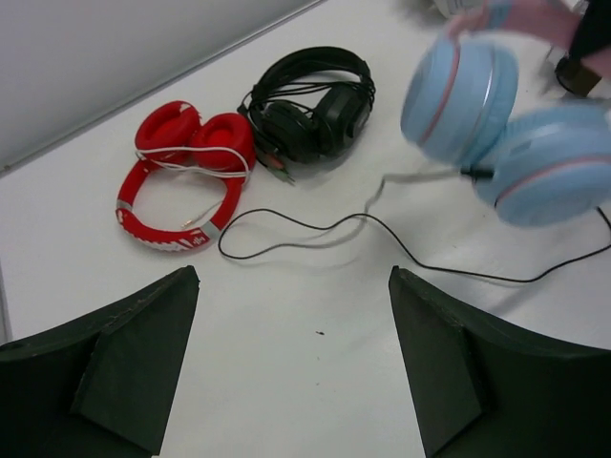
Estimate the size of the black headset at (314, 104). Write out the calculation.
True size ≈ 16.5 cm
Opposite edges: (254, 131), (371, 79)
Apparent size = √((371 - 254)² + (131 - 79)²) = 128 px
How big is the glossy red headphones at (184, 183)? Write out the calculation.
True size ≈ 16.9 cm
Opposite edges: (165, 250), (202, 125)
Apparent size = √((202 - 165)² + (250 - 125)²) = 130 px
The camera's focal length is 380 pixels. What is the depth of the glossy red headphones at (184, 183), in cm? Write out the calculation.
Distance = focal length × true size / apparent size = 380 × 16.9 / 130 = 49.4 cm
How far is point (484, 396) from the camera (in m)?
0.07
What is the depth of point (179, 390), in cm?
38.8
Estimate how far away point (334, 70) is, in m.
0.54
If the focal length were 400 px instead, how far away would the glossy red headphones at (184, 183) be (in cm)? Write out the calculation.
Distance = focal length × true size / apparent size = 400 × 16.9 / 130 = 52.0 cm
